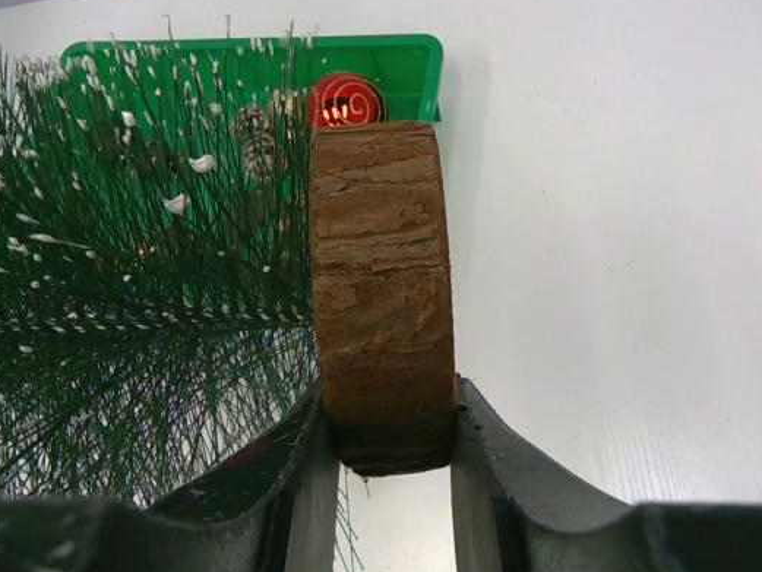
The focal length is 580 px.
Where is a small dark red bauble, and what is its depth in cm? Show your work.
Position in the image: (344, 98)
Opposite edges: (310, 101), (381, 95)
Size in pixels = sqrt((381 - 310)^2 + (101 - 95)^2) = 71 px
Physical size ≈ 5.9 cm
Distance from the camera = focal length * physical size / size in pixels = 580 * 5.9 / 71 = 48.2 cm
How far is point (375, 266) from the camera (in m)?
0.108
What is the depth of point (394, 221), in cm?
10.9
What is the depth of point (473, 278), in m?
0.468
